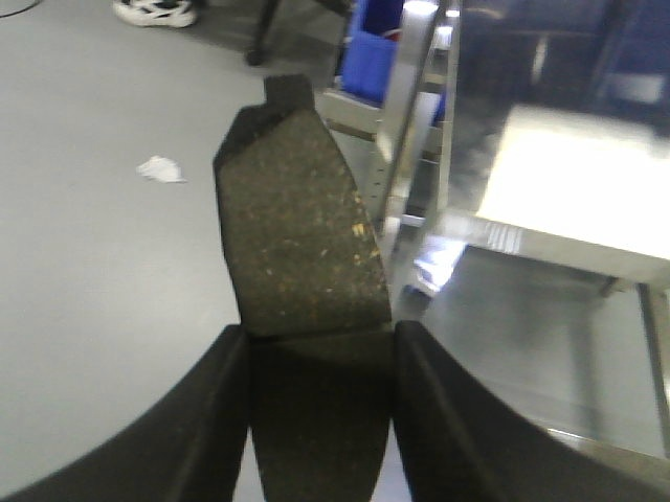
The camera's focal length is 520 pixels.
If you stretched a string from the spot at [559, 485] straight to the spot at [43, 157], how long would it be? Answer in cm. Format: JSON
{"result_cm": 151.4}
Which has the lower depth value, the spot at [210, 30] or the spot at [474, 35]? Format: JSON
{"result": "spot at [474, 35]"}
The spot at [187, 234] and the spot at [229, 396]: which of them is farther from the lens? Format: JSON
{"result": "spot at [187, 234]"}
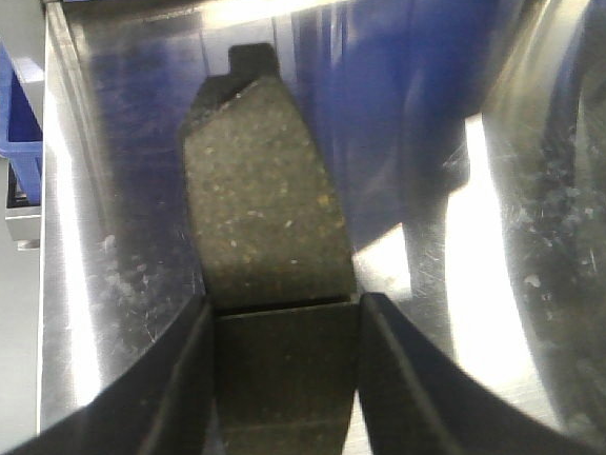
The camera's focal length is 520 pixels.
If you stretched a string from the spot at [398, 448] straight to the spot at [15, 151], how long would it be? Answer in cm. Format: JSON
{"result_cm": 80.6}
Which has the lower depth value, the spot at [398, 448] or the spot at [397, 134]? Format: JSON
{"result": "spot at [398, 448]"}
The spot at [519, 451] and the spot at [485, 103]: which of them is farther from the lens? Format: JSON
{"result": "spot at [485, 103]"}
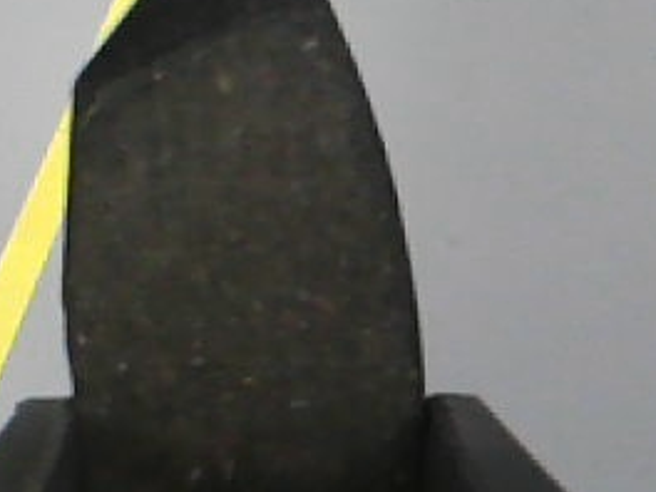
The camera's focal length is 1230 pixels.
If you stretched a string from the spot at [624, 130] straight to the spot at [212, 227], how long would it be? Answer in cm. Format: JSON
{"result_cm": 140.5}
Which has the lower depth value, the spot at [624, 130] or the spot at [212, 227]? Format: JSON
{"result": "spot at [212, 227]"}
The spot at [617, 152] and the spot at [145, 105]: which of them is farther from the lens? Format: JSON
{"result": "spot at [617, 152]"}
